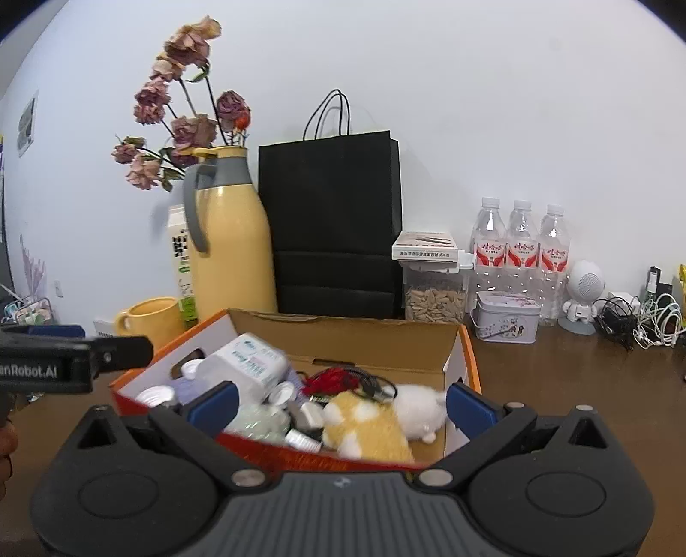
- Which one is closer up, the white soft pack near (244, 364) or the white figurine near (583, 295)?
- Should be the white soft pack.
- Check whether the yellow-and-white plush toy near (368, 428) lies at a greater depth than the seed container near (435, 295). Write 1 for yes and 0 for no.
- 0
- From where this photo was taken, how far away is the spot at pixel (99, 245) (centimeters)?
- It's 89.1 cm away.
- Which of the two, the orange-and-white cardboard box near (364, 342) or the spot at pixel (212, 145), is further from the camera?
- That's the spot at pixel (212, 145).
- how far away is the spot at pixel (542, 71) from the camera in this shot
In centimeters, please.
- It's 39.3 cm away.
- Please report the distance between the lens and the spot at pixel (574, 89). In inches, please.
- It's about 15.0 in away.
